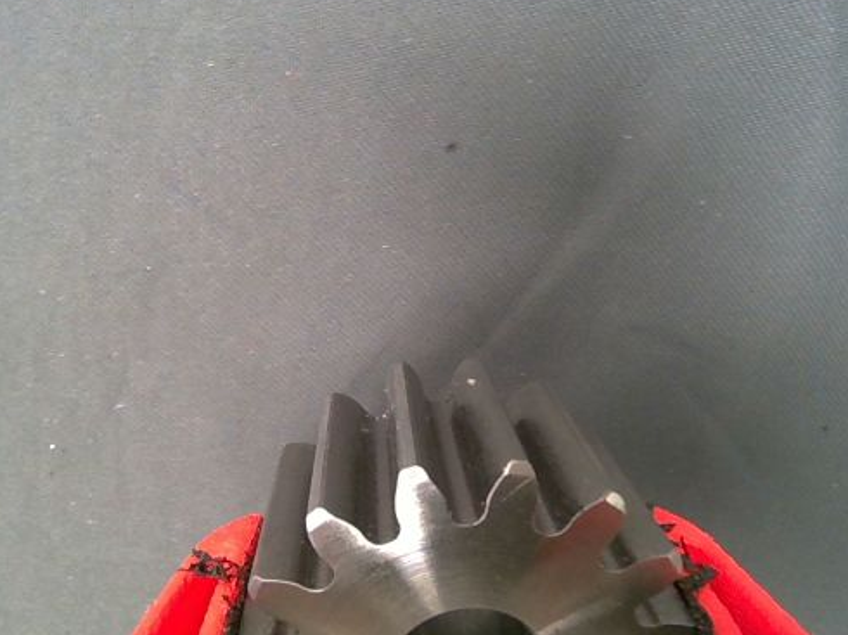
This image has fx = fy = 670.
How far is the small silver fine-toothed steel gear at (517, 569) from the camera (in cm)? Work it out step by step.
True size: about 4.6 cm
Edges: (253, 569), (682, 569)
Size in the image = 682 - 253 = 429 px
Distance from the camera = focal length * true size / size in the image = 670 * 4.6 / 429 = 7.2 cm
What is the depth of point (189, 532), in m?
0.148
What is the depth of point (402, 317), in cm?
14.1
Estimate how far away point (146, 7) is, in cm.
12.2
